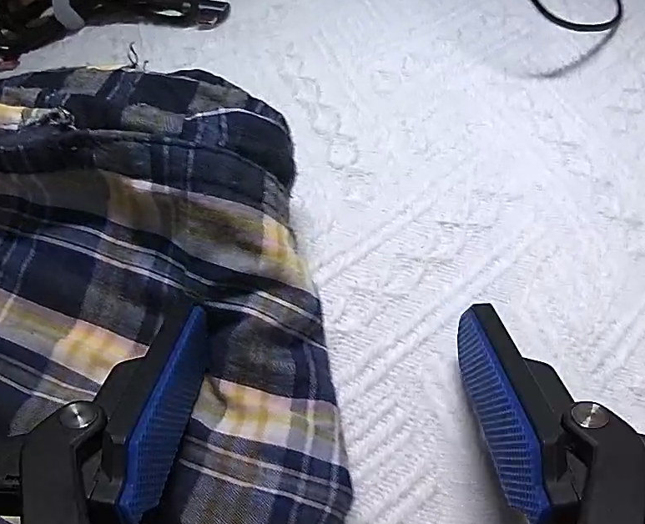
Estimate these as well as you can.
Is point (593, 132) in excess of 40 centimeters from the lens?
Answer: No
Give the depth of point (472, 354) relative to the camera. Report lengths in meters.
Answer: That's 0.113 meters.
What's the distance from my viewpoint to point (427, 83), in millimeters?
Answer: Close to 185 millimeters.
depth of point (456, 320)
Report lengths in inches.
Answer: I'd say 5.3 inches.
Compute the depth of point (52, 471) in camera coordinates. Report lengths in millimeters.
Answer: I'd say 66 millimeters.
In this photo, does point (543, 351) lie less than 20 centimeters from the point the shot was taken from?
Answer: Yes
